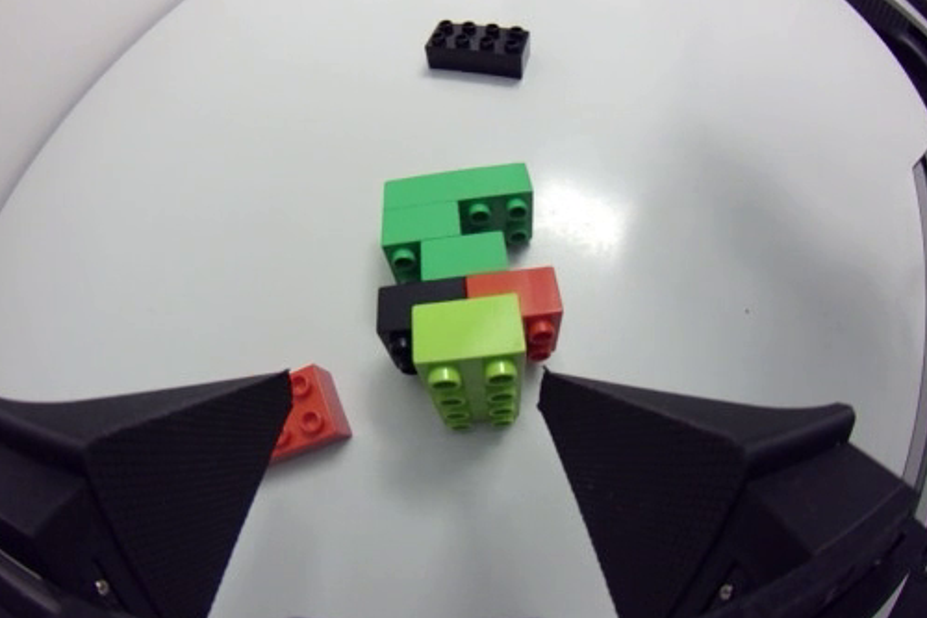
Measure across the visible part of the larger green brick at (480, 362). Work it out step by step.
Physical size: about 3.0 cm
Endpoints: (417, 370), (523, 357)
Size in the image = sqrt((523 - 417)^2 + (370 - 357)^2) = 107 px
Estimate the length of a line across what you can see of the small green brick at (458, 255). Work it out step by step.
Physical size: about 3.2 cm
Endpoints: (419, 261), (505, 250)
Size in the image = sqrt((505 - 419)^2 + (261 - 250)^2) = 87 px
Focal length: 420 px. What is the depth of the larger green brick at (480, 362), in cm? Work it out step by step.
Depth = focal length * physical size / size in the image = 420 * 3.0 / 107 = 11.8 cm
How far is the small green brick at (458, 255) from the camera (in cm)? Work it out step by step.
Depth = focal length * physical size / size in the image = 420 * 3.2 / 87 = 15.4 cm
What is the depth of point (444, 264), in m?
0.153
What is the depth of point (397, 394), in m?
0.177
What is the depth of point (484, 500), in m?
0.151
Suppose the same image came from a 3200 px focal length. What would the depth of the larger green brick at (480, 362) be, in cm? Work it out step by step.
Depth = focal length * physical size / size in the image = 3200 * 3.0 / 107 = 89.7 cm
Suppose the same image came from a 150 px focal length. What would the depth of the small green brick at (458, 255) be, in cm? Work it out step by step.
Depth = focal length * physical size / size in the image = 150 * 3.2 / 87 = 5.5 cm
